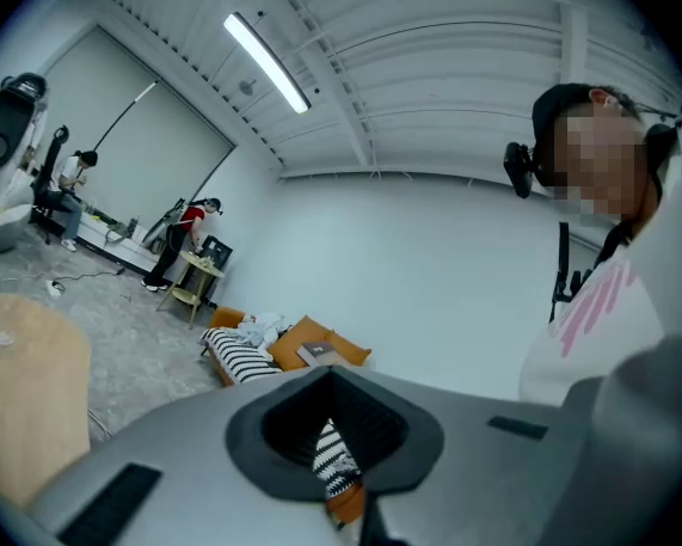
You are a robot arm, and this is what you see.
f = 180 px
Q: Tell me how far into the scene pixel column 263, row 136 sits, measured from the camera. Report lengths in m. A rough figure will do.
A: 2.6
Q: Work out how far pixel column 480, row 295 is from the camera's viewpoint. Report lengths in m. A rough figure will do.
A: 1.1
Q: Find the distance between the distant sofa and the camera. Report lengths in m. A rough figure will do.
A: 1.3
